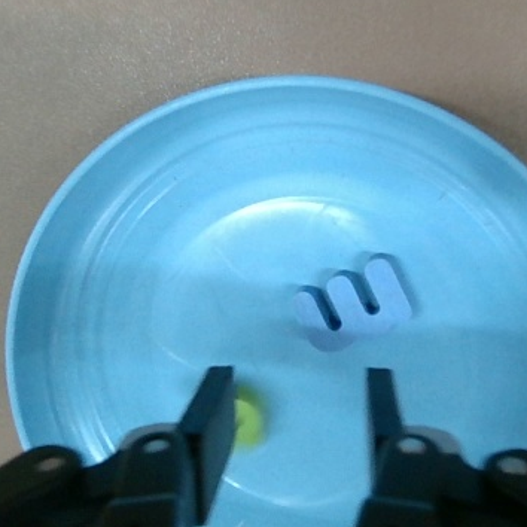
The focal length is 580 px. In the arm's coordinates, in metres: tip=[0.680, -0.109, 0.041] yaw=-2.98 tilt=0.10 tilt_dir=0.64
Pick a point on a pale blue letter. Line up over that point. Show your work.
Pale blue letter: pixel (355, 302)
Spot straight below the gripper: (313, 366)
Error right in the picture ≈ 0.015 m
Error up in the picture ≈ 0.025 m
Picture right, in the arm's axes = (cos(yaw), sin(yaw)) = (cos(-2.98), sin(-2.98)) = (-0.987, -0.161)
Picture up, in the arm's axes = (-sin(yaw), cos(yaw)) = (0.161, -0.987)
Move = error right · picture right + error up · picture up = 0.015 · (-0.987, -0.161) + 0.025 · (0.161, -0.987) = (-0.011, -0.027) m
Target = tip + move = (0.680, -0.109) + (-0.011, -0.027) = (0.669, -0.136) m
Length of the move = √((-0.011)² + (-0.027)²) = 0.029 m
Lined up to begin with (within 0.02 m)? 0.029 ≥ 0.02, so no
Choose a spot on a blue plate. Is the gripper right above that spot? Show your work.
Blue plate: pixel (122, 288)
Spot straight below the gripper: (313, 366)
Error right in the picture ≈ -0.065 m
Error up in the picture ≈ 0.030 m
Picture right, in the arm's axes = (cos(yaw), sin(yaw)) = (cos(-2.98), sin(-2.98)) = (-0.987, -0.161)
Picture up, in the arm's axes = (-sin(yaw), cos(yaw)) = (0.161, -0.987)
Move = error right · picture right + error up · picture up = -0.065 · (-0.987, -0.161) + 0.030 · (0.161, -0.987) = (0.069, -0.019) m
Target = tip + move = (0.680, -0.109) + (0.069, -0.019) = (0.749, -0.128) m
Length of the move = √(0.069² + (-0.019)²) = 0.072 m
Lined up (within 0.02 m)? 0.072 ≥ 0.02, so no
